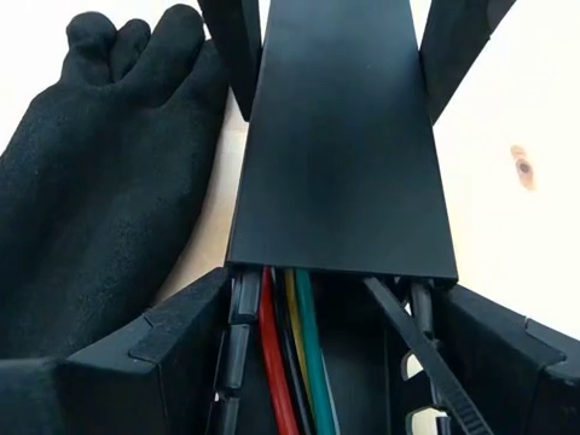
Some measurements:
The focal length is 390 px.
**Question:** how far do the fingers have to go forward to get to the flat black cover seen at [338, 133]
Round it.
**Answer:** 1 cm.

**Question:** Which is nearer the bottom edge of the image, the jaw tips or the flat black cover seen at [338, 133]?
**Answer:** The jaw tips.

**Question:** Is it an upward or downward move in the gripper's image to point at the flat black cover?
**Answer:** Up.

